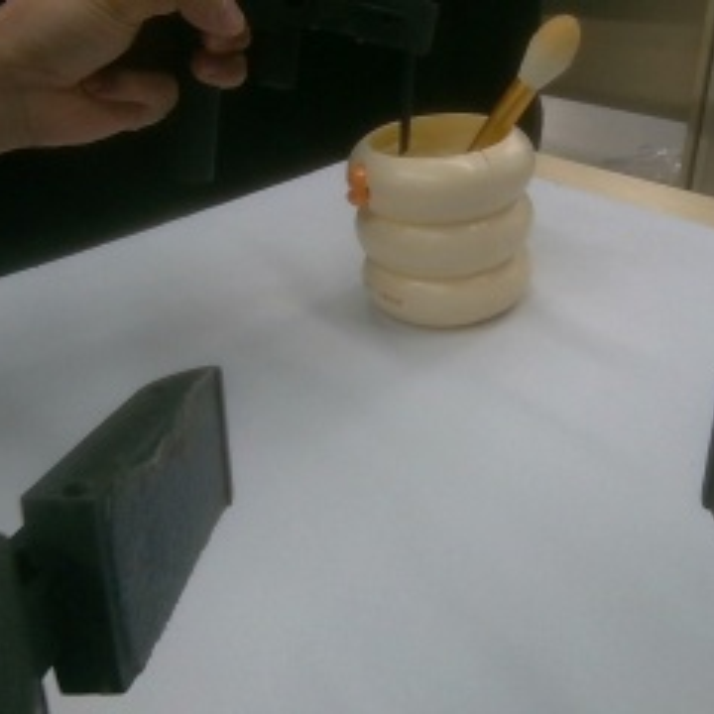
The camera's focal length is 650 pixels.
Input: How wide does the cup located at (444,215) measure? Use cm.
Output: The breadth of the cup located at (444,215) is about 9.6 centimetres.
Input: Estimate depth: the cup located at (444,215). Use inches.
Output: Measured from the camera, the cup located at (444,215) is 12.9 inches away.
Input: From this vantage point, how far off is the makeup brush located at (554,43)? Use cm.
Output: Along the camera's viewing axis, the makeup brush located at (554,43) is 31.6 centimetres out.
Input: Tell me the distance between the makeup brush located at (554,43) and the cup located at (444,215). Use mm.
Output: The straight-line distance between the makeup brush located at (554,43) and the cup located at (444,215) is 99 millimetres.
